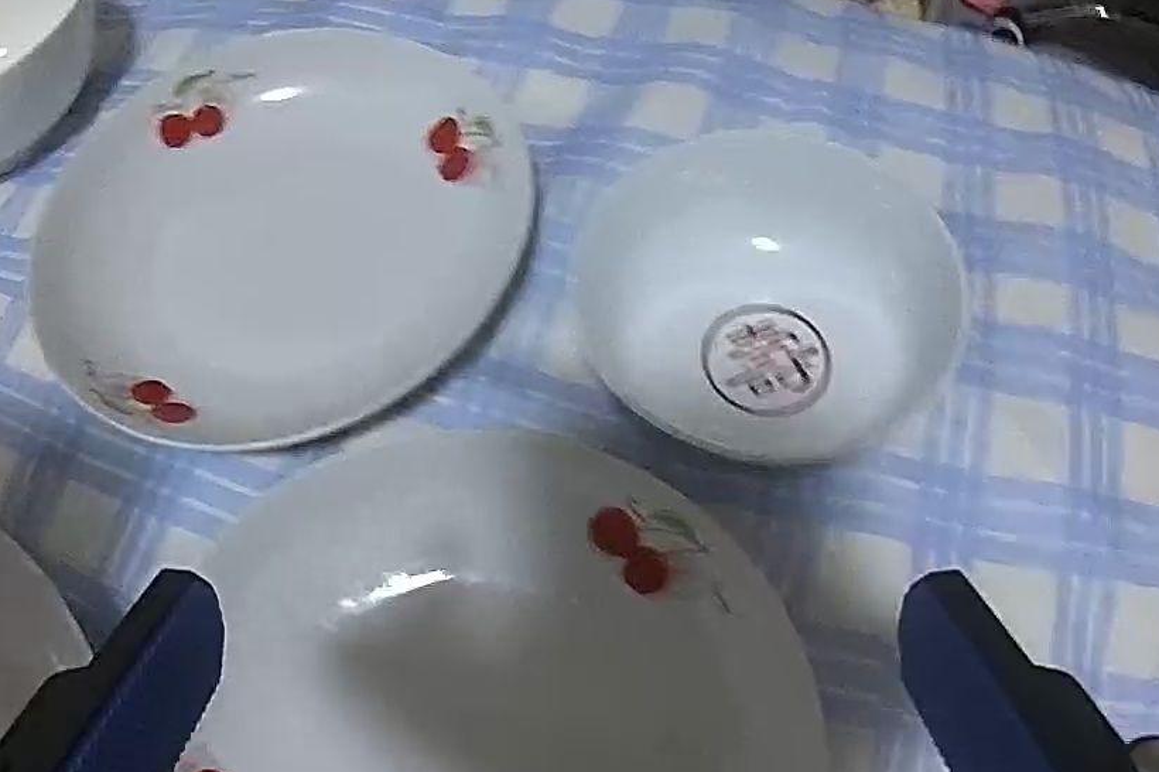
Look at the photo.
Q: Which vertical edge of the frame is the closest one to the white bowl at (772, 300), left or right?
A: Right.
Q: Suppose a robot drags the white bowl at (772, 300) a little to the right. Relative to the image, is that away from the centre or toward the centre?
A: Away from the centre.
